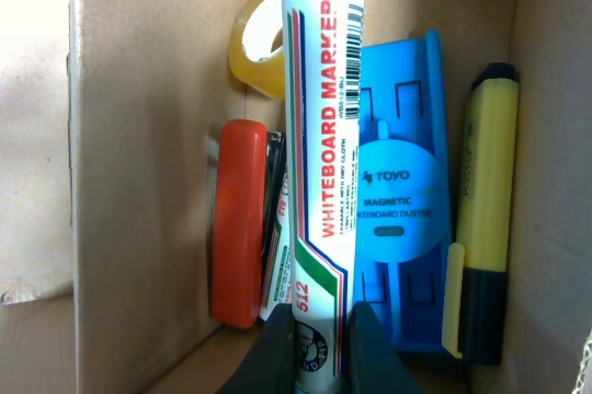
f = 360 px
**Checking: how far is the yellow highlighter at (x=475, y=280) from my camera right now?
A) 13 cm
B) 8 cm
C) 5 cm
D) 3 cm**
A)

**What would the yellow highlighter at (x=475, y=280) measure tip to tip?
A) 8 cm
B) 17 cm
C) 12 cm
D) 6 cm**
C)

